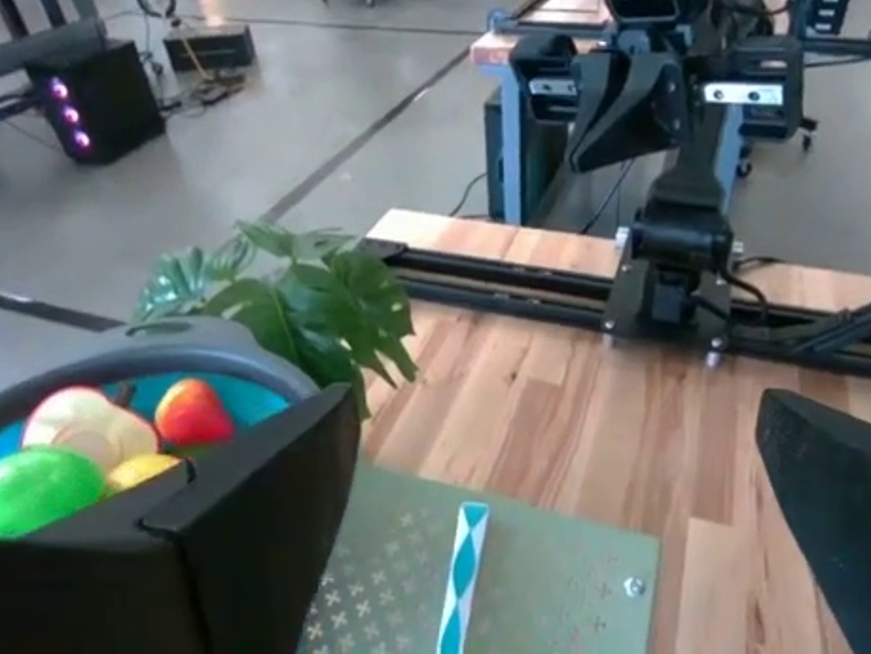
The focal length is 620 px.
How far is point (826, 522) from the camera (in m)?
0.088
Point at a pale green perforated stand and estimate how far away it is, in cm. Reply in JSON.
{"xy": [565, 590], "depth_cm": 28.3}
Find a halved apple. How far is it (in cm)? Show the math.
Position in the image: (80, 423)
Opposite edges: (34, 409), (158, 450)
Span in the image = √((158 − 34)² + (450 − 409)²) = 131 px
Physical span ≈ 5.7 cm
Depth = focal length × physical span / span in the image = 620 × 5.7 / 131 = 27.0 cm
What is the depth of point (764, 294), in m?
0.638
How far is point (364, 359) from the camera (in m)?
0.377
